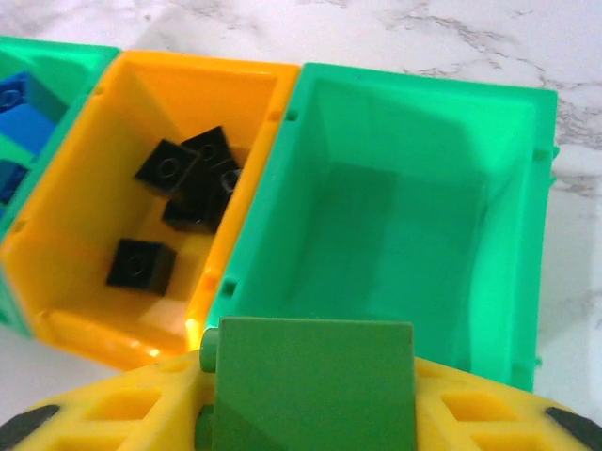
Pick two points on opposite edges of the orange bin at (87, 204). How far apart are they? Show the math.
Physical size: about 18.1 cm
Opposite edges: (78, 353), (187, 55)
Apparent size = sqrt((187 - 78)^2 + (353 - 55)^2) = 317 px
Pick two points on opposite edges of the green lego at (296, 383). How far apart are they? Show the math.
Physical size: about 3.6 cm
Opposite edges: (216, 383), (413, 383)
Apparent size = 413 - 216 = 197 px
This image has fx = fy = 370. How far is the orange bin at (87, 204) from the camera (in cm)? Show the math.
Distance = focal length * physical size / apparent size = 370 * 18.1 / 317 = 21.1 cm
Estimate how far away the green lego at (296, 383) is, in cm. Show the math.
Distance = focal length * physical size / apparent size = 370 * 3.6 / 197 = 6.8 cm
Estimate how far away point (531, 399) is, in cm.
6.6
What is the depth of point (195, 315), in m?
0.155
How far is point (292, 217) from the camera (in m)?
0.197
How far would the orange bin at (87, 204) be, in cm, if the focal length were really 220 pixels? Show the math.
Distance = focal length * physical size / apparent size = 220 * 18.1 / 317 = 12.6 cm
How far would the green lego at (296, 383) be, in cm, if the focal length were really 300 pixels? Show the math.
Distance = focal length * physical size / apparent size = 300 * 3.6 / 197 = 5.5 cm
